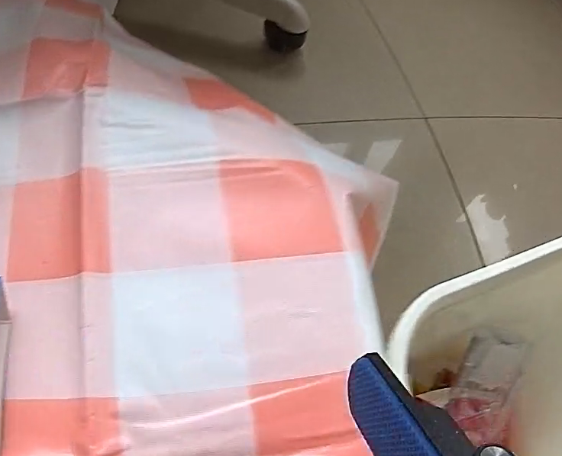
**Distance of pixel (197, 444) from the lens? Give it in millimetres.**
Around 177 millimetres

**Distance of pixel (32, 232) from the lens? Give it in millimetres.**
Around 206 millimetres

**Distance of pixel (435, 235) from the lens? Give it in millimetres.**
Around 563 millimetres

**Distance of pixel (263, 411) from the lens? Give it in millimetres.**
Around 189 millimetres

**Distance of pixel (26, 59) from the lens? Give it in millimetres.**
Around 253 millimetres

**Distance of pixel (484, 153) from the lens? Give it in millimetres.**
Around 640 millimetres

